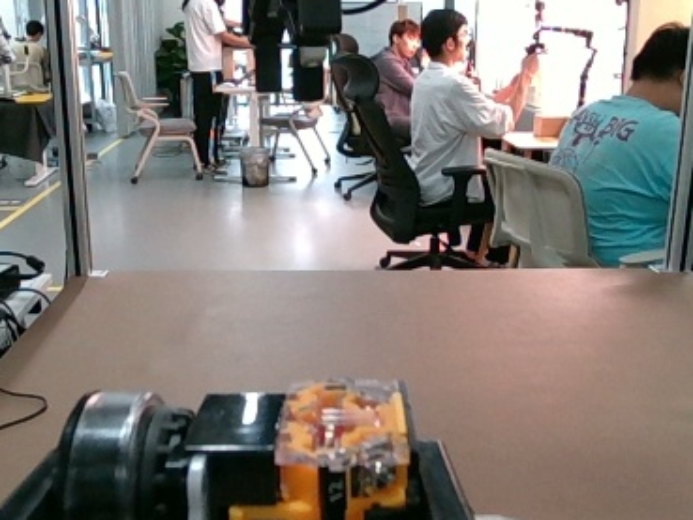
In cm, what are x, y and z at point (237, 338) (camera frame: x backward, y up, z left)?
(-116.8, -12.4, 17.5)

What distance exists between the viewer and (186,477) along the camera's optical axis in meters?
0.130

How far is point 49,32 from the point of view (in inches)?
51.42

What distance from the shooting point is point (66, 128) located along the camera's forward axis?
137.6 cm

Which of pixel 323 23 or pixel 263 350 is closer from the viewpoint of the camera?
pixel 323 23

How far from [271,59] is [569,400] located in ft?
2.184

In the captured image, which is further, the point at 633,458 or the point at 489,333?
the point at 489,333

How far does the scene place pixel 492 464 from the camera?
849 millimetres

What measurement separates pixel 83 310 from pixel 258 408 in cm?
121.7

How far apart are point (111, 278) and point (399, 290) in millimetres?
568

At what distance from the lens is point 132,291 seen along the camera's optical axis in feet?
4.469

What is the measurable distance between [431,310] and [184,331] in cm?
42.6

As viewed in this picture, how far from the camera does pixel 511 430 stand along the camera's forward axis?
36.08 inches

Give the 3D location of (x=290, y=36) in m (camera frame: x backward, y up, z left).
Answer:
(-0.512, 0.161, 0.041)

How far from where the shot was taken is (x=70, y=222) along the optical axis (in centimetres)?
138.2

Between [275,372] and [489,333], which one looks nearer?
[275,372]

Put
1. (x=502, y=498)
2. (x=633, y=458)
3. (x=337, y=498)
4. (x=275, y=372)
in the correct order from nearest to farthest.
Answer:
(x=337, y=498) < (x=502, y=498) < (x=633, y=458) < (x=275, y=372)

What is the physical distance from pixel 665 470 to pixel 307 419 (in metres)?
0.816

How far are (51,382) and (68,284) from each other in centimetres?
42.1

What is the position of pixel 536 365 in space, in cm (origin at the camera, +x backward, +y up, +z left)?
(-109.9, -15.1, -27.4)

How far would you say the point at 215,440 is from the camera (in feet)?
0.437

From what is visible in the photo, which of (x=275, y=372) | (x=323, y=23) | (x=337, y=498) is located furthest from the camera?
(x=275, y=372)

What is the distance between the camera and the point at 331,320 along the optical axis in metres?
1.253
